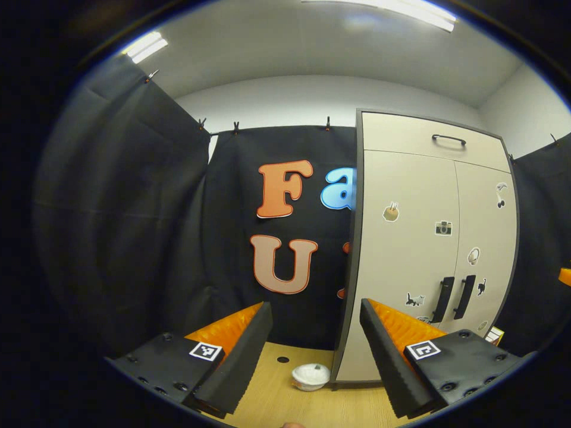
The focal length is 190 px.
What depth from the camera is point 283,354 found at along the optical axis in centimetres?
74.1

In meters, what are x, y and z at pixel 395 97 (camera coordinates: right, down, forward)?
(0.901, -1.192, 1.172)

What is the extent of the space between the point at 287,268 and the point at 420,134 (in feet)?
2.573

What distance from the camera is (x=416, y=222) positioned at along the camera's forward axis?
352mm

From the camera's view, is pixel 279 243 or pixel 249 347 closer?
pixel 249 347

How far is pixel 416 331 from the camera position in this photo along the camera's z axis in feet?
0.229

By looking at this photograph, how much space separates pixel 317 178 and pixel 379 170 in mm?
464

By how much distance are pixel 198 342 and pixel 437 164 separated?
56.1cm

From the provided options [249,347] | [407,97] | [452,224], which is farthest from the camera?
[407,97]

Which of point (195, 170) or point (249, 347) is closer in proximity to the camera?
point (249, 347)

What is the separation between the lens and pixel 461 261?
28.6cm

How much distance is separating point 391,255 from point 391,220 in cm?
9.0

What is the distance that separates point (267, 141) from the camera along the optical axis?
94.8cm

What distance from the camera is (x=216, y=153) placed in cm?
99.8

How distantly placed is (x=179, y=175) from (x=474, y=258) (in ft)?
3.752

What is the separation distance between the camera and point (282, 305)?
32.53 inches

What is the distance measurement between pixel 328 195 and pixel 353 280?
1.673 feet

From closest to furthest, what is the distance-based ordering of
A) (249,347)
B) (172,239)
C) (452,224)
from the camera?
(249,347), (452,224), (172,239)

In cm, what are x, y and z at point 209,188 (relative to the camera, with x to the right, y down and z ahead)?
(-41.1, -15.6, 95.5)

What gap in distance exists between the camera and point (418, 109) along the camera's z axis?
111.3 centimetres

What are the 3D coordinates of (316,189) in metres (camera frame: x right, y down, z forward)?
(0.138, -0.124, 0.841)

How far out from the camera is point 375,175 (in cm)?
39.9

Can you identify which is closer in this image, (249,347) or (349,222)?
(249,347)
